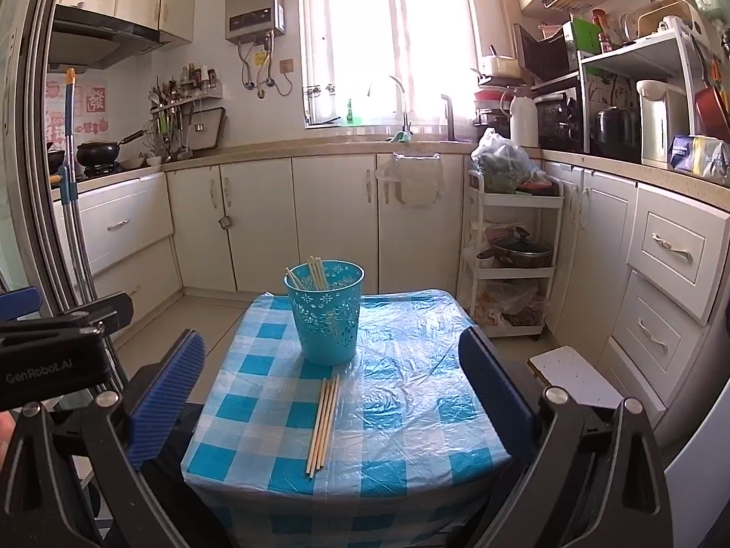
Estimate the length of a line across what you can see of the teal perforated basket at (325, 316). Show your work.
Real span ~ 11.1 cm
Edges: (295, 322), (359, 305)
Apparent span = sqrt((359 - 295)**2 + (322 - 305)**2) = 66 px
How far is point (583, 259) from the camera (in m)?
0.814
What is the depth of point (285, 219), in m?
1.427
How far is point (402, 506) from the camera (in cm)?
27.8
